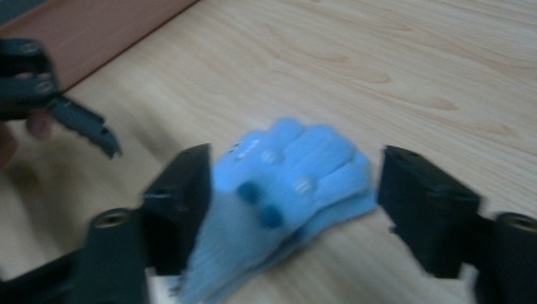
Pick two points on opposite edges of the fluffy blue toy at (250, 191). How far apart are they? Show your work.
Physical size ≈ 7.4 cm
Edges: (227, 153), (288, 254)
Size in the image = √((288 - 227)² + (254 - 153)²) = 118 px
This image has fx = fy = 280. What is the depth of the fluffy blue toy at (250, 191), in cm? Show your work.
Distance from the camera = focal length × physical size / size in the image = 280 × 7.4 / 118 = 17.6 cm
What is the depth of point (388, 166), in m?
0.091
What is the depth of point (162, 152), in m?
0.218
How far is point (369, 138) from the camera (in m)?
0.193
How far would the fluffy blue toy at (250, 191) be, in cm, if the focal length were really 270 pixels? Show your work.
Distance from the camera = focal length × physical size / size in the image = 270 × 7.4 / 118 = 16.9 cm
